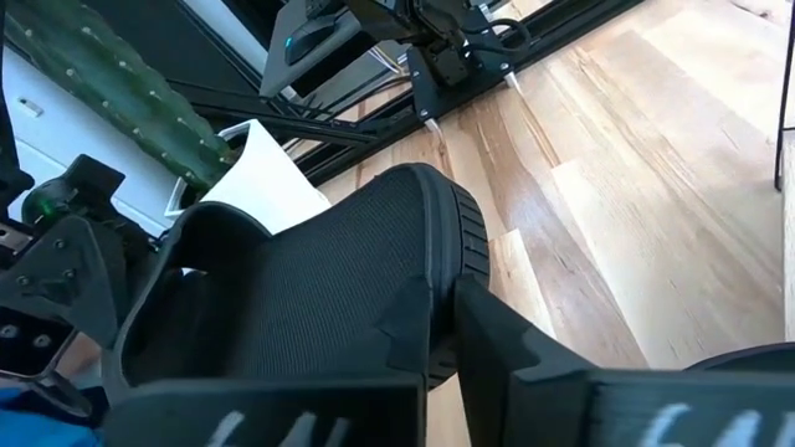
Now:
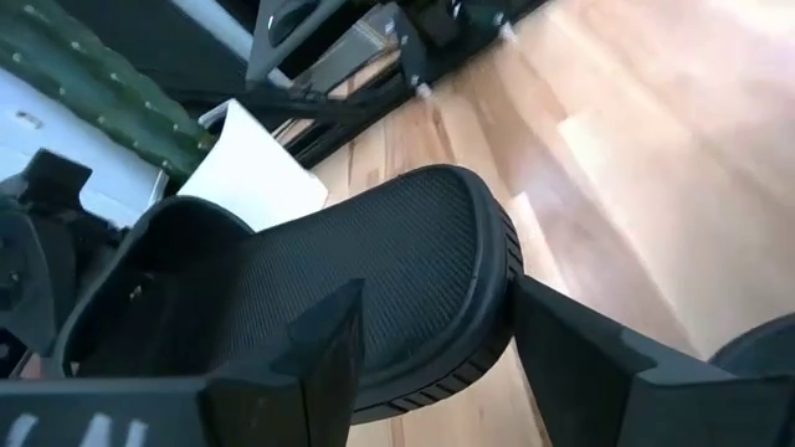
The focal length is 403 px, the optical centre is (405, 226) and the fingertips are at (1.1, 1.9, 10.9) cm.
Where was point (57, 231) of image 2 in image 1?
[110, 235]
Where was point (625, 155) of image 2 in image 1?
[608, 203]
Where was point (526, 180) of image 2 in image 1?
[520, 217]
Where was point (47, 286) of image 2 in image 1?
[106, 284]
